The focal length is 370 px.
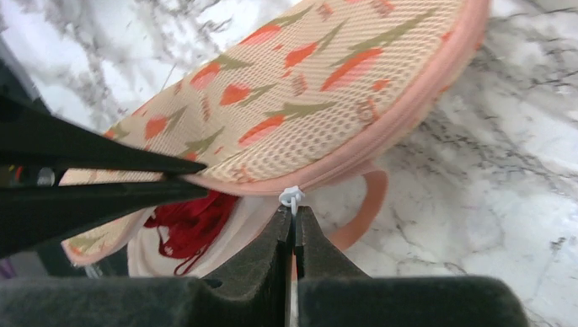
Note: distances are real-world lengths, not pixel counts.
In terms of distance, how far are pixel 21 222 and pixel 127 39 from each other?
31.8cm

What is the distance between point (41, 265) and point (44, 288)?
1.568ft

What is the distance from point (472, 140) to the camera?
219 mm

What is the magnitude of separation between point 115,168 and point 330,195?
162mm

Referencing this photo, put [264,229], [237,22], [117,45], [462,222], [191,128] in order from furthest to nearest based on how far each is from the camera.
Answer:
[117,45], [237,22], [462,222], [191,128], [264,229]

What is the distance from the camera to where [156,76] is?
355 mm

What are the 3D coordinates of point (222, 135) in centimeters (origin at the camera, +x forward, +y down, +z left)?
(17.5, -1.3, 3.1)

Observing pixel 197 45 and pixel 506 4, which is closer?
pixel 506 4

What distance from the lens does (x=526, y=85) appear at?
206 millimetres

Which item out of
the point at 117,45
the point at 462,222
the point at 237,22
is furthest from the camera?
the point at 117,45

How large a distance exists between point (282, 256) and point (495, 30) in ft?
0.672

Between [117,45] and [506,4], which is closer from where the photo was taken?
[506,4]

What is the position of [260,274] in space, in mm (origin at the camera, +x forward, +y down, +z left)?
(80, 24, 6)

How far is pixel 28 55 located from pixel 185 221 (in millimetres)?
392

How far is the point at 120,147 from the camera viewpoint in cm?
13.2

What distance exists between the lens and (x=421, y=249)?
0.230 metres

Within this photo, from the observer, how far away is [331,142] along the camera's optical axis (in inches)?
5.34

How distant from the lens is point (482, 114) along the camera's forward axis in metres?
0.217

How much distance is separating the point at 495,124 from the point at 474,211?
0.055 metres

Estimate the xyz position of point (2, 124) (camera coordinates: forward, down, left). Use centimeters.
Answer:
(10.3, -1.1, 7.8)

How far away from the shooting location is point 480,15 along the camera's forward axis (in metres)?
0.131

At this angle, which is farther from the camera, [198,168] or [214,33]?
[214,33]

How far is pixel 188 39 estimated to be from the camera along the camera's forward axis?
0.337 meters
